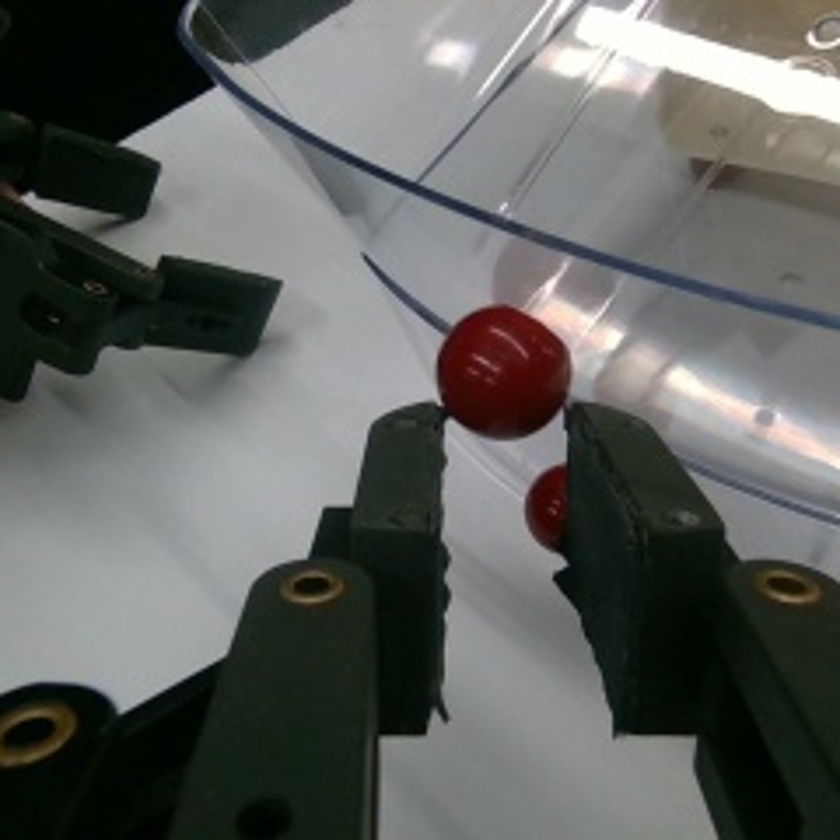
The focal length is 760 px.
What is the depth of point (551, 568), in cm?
17.1
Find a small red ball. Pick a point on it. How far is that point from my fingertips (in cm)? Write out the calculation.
Where the fingertips would meet: pixel (503, 463), depth ≈ 11.2 cm
Small red ball: pixel (502, 369), depth ≈ 10.0 cm
Ahead = object depth - fingertip depth = 10.0 - 11.2 = -1.2 cm
Right of the fingertips ≈ -0.1 cm
Down from the fingertips ≈ -1.3 cm
Distance = √(ahead² + right² + down²) = √((-1.2)² + (-0.1)² + (-1.3)²) = 1.8 cm
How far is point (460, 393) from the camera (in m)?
0.104
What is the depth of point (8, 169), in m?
0.248
